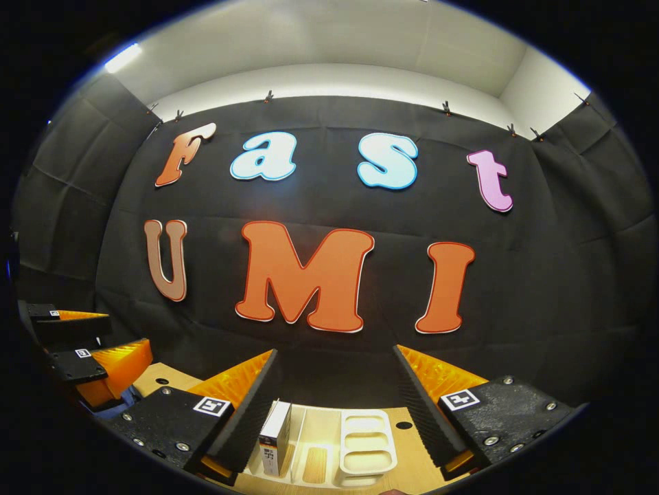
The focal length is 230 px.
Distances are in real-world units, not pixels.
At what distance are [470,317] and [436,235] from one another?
1.024ft

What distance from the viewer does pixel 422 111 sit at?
0.67 m

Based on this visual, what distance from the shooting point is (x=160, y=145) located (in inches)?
27.63

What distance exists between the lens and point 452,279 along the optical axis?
1.812 ft

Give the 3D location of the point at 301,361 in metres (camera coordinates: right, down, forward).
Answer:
(-0.083, 0.386, 0.571)

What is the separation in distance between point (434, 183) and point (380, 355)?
1.986 ft

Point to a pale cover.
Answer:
[276,427]

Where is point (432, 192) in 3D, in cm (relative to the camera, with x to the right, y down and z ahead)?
(31.1, -18.9, 59.8)

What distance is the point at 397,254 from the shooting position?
1.876 feet

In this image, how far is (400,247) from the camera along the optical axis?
574 mm

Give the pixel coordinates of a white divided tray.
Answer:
(367, 443)

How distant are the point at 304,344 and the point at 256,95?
1147mm

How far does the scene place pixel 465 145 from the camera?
25.16 inches

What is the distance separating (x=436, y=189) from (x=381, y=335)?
1.700 ft

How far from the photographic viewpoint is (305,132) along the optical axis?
26.43 inches

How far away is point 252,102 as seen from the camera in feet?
2.33
